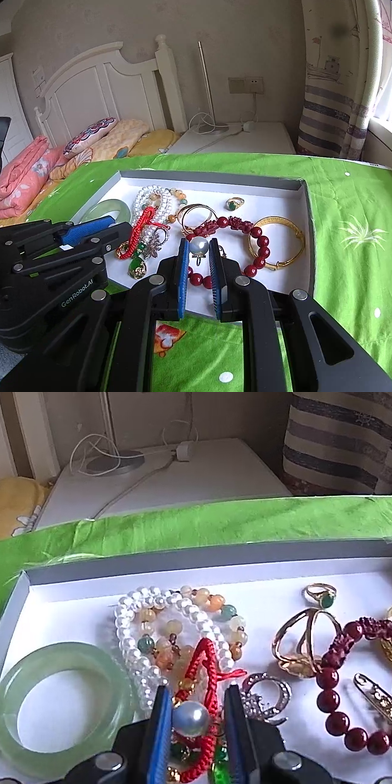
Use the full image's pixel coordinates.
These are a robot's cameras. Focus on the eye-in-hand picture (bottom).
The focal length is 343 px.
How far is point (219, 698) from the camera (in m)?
0.156
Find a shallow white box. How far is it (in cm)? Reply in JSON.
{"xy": [67, 581], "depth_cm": 22.1}
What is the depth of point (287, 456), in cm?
68.8
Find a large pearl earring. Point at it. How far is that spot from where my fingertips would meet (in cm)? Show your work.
Where the fingertips would meet: at (197, 702), depth ≈ 13.1 cm
Large pearl earring: at (190, 718), depth ≈ 11.6 cm
Ahead = object depth − fingertip depth = 11.6 − 13.1 = -1.5 cm
Right of the fingertips ≈ -0.3 cm
Down from the fingertips ≈ 0.2 cm
Distance = √(ahead² + right² + down²) = √((-1.5)² + (-0.3)² + 0.2²) = 1.5 cm
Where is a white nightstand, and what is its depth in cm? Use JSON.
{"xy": [167, 481], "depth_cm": 69.1}
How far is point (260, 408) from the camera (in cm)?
84.3
